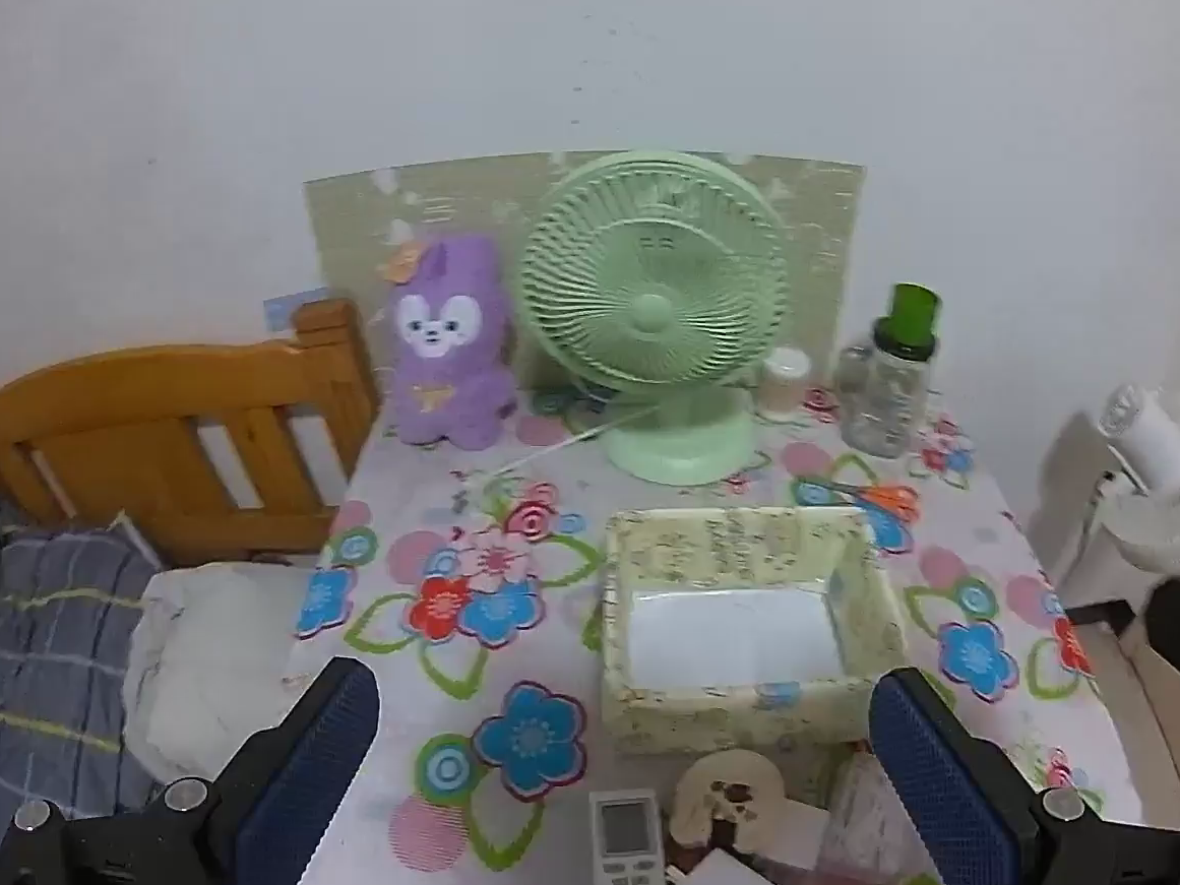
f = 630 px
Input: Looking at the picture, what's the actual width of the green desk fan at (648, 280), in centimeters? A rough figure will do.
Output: 21 centimeters
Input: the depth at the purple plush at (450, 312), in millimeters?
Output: 596 millimeters
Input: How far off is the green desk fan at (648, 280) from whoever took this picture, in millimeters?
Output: 433 millimeters
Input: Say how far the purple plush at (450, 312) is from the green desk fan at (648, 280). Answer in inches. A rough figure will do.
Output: 10 inches
